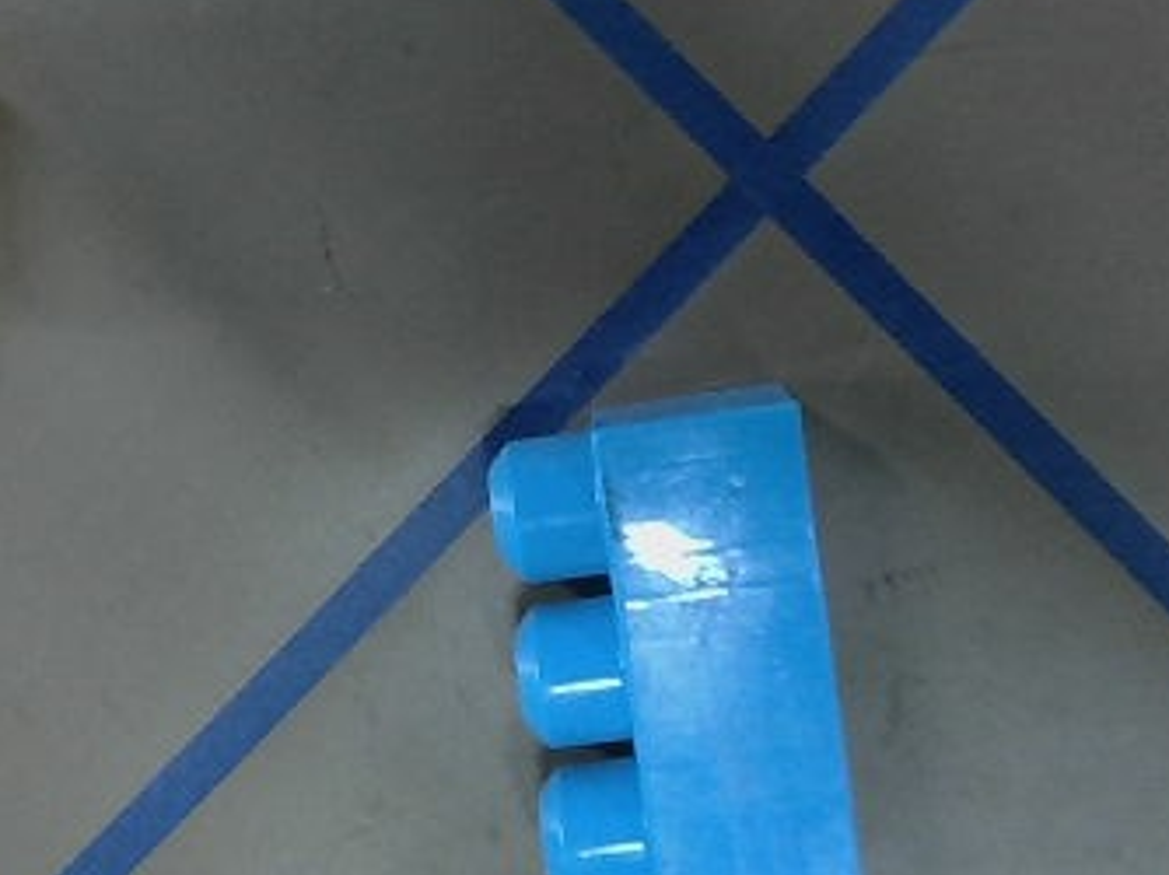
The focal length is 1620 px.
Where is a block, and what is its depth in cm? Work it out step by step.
Position in the image: (694, 663)
Endpoints: (520, 689), (828, 646)
Size in pixels = sqrt((828 - 520)**2 + (689 - 646)**2) = 311 px
Actual size ~ 5.7 cm
Depth = focal length * actual size / size in pixels = 1620 * 5.7 / 311 = 29.7 cm
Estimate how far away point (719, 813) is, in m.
0.29
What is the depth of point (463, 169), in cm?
31.2
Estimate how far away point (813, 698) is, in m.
0.29
